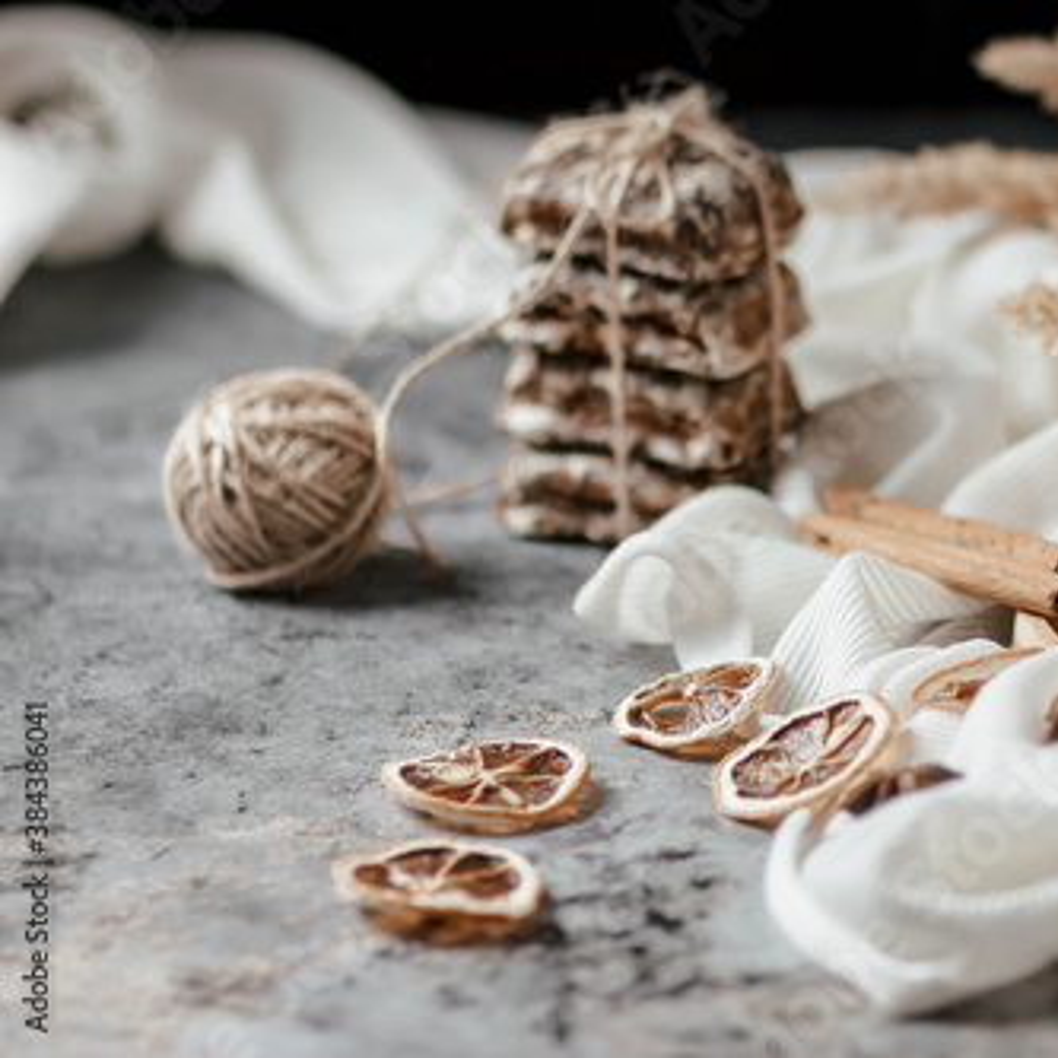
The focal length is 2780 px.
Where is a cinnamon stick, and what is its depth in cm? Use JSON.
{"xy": [948, 563], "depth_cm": 69.5}
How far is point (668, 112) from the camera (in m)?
0.744
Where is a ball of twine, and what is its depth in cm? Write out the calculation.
Position in the image: (281, 481)
Edge pixels: (189, 544), (376, 411)
Span in pixels = √((376 - 189)² + (544 - 411)²) = 229 px
Actual span ≈ 5.9 cm
Distance = focal length · actual span / span in pixels = 2780 · 5.9 / 229 = 71.6 cm
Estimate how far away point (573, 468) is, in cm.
75.5
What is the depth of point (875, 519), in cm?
73.3
